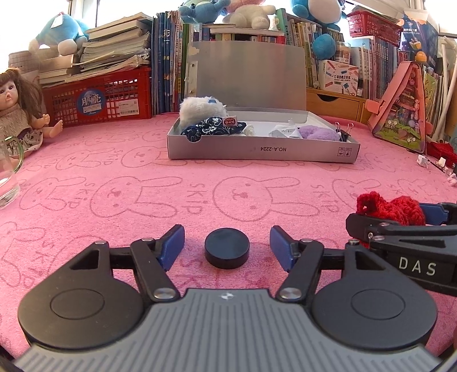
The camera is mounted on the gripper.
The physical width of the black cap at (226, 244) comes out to 0.031 meters.
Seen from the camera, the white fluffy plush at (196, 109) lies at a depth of 0.314 meters.
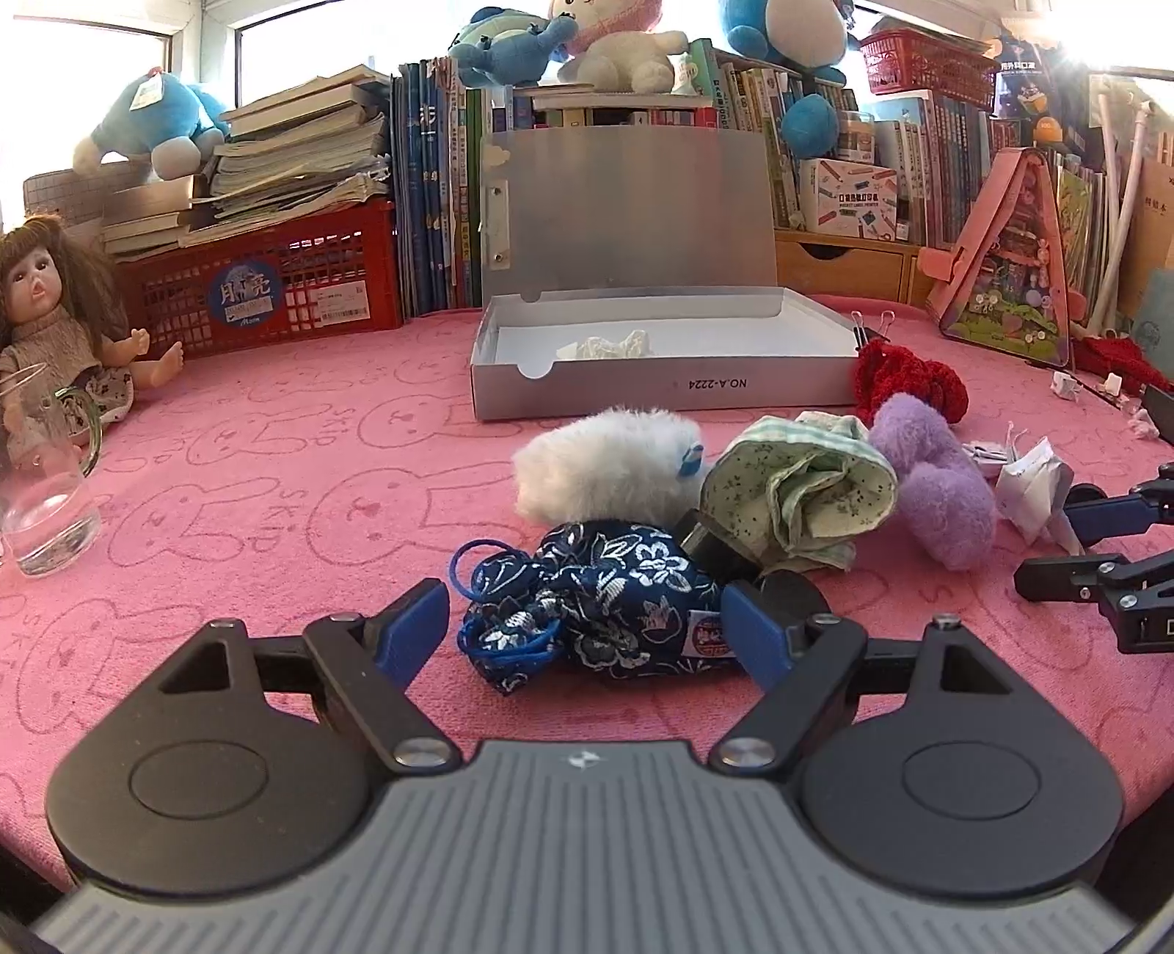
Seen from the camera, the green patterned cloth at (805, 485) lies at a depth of 0.178 meters.
